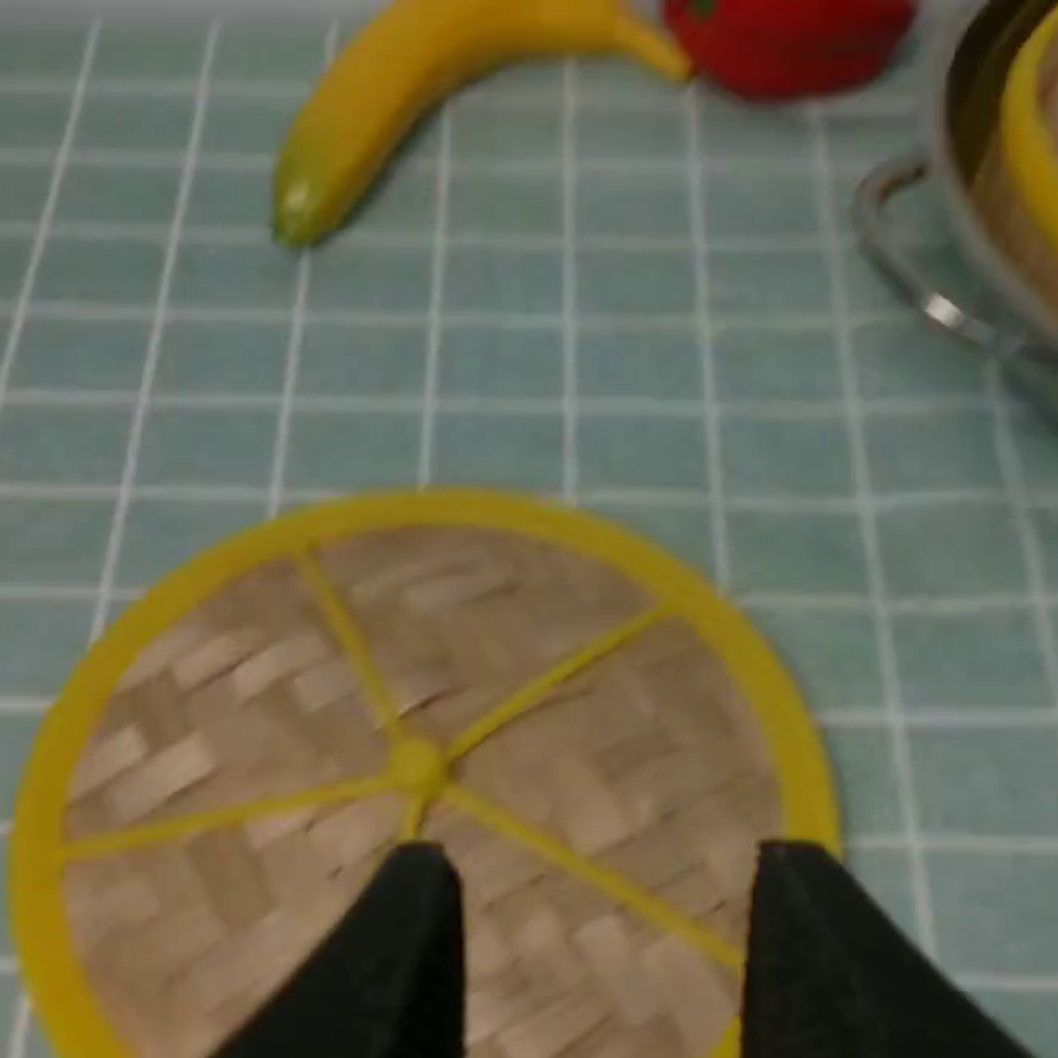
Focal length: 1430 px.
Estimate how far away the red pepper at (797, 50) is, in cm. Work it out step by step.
Real size ~ 8.1 cm
Endpoints: (683, 50), (896, 50)
Size in the image = 896 - 683 = 213 px
Distance from the camera = focal length * real size / size in the image = 1430 * 8.1 / 213 = 54.4 cm
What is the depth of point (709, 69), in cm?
55.2
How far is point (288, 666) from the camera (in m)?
0.39
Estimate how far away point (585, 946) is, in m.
0.35
